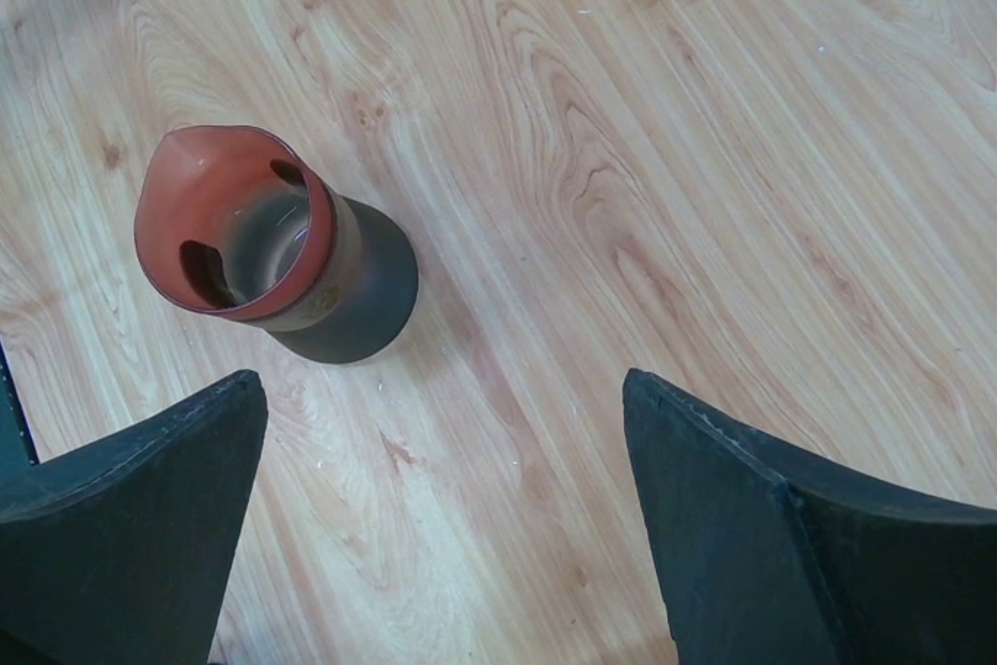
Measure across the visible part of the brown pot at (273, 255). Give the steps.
Actual size ≈ 14.1 cm
Opposite edges: (143, 187), (414, 296)
Size in the image = √((414 − 143)² + (296 − 187)²) = 292 px
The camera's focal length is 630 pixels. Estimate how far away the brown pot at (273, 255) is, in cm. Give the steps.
Distance = focal length × actual size / size in the image = 630 × 14.1 / 292 = 30.4 cm
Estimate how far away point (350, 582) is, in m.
0.329
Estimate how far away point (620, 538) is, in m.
0.308
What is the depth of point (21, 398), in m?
0.382
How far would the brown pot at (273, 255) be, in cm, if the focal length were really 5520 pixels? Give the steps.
Distance = focal length × actual size / size in the image = 5520 × 14.1 / 292 = 266.5 cm
